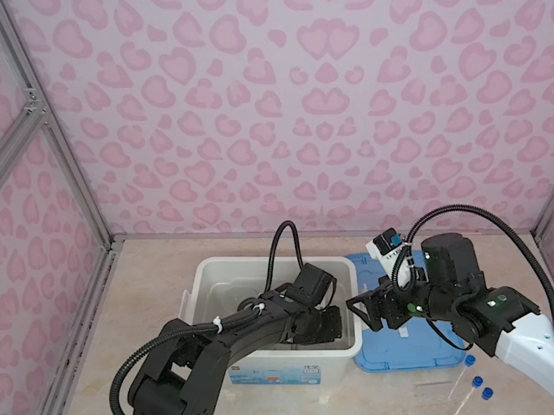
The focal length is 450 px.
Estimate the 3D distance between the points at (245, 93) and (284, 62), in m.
0.106
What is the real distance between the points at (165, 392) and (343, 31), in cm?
73.9
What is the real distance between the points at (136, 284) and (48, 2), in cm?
60.8
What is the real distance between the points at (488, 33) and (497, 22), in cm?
2.3
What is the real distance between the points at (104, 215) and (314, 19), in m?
0.724
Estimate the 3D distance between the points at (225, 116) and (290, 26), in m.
0.235
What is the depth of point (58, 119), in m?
0.988
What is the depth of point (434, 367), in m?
0.971
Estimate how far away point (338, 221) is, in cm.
123.7
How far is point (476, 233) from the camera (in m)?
1.261
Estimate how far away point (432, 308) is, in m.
0.658
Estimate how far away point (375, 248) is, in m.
0.706
